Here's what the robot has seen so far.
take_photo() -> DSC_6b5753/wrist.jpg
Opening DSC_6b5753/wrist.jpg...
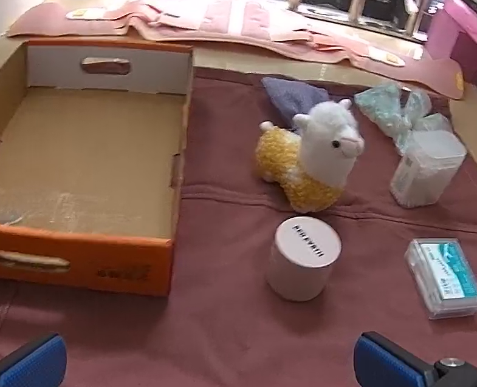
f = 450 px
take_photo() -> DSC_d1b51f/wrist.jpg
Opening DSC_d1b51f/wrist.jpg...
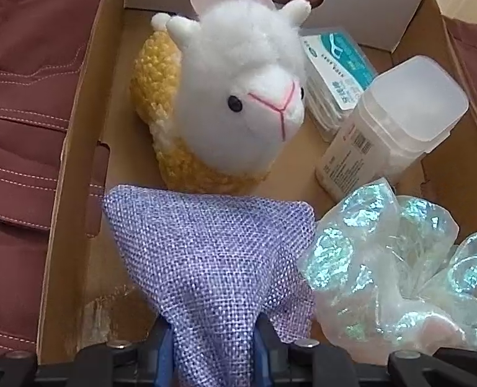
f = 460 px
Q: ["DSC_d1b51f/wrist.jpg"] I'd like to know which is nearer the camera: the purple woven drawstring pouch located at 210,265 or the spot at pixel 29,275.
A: the purple woven drawstring pouch located at 210,265
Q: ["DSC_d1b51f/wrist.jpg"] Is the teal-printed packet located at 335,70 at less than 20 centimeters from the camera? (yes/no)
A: no
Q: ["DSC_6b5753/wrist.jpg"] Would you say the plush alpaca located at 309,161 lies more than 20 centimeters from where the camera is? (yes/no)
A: yes
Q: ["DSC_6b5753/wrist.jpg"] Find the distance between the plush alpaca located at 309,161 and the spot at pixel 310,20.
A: around 55.5 centimeters
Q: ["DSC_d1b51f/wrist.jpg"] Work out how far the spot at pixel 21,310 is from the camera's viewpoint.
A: around 19.8 centimeters
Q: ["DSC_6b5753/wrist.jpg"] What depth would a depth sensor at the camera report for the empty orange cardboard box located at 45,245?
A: around 30.4 centimeters
